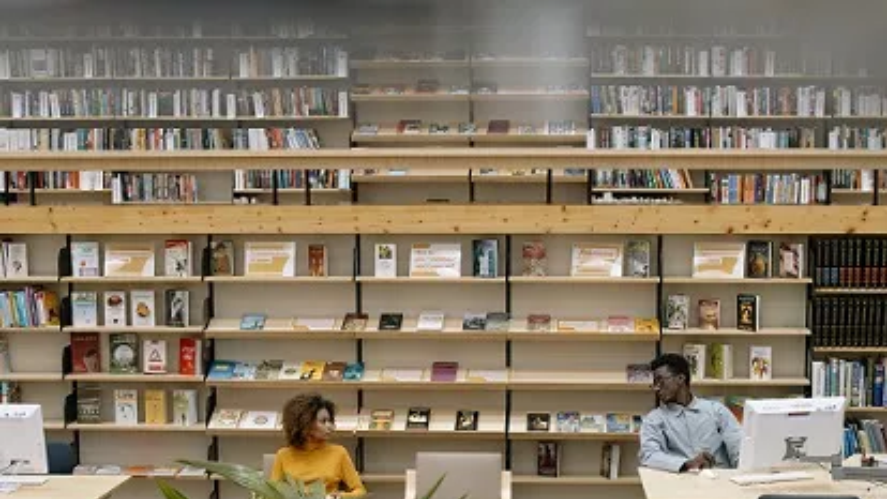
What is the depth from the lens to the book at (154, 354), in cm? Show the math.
Edge pixels: (154, 339), (154, 374)
Physical size across the line of sight ≈ 20.9 cm
Size in pixels = 374 - 339 = 35 px
Focal length ≈ 1220 px
Distance = focal length * physical size / size in pixels = 1220 * 20.9 / 35 = 728.5 cm
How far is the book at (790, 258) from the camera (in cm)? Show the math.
Edge pixels: (791, 242), (791, 278)
Physical size across the line of sight ≈ 20.3 cm
Size in pixels = 278 - 242 = 36 px
Distance = focal length * physical size / size in pixels = 1220 * 20.3 / 36 = 687.9 cm
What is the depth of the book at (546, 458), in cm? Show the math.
Edge pixels: (548, 440), (547, 477)
Physical size across the line of sight ≈ 21.5 cm
Size in pixels = sqrt((548 - 547)^2 + (477 - 440)^2) = 37 px
Distance = focal length * physical size / size in pixels = 1220 * 21.5 / 37 = 708.9 cm
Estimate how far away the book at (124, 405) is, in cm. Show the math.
Edge pixels: (125, 389), (125, 425)
Physical size across the line of sight ≈ 21.7 cm
Size in pixels = 425 - 389 = 36 px
Distance = focal length * physical size / size in pixels = 1220 * 21.7 / 36 = 735.4 cm
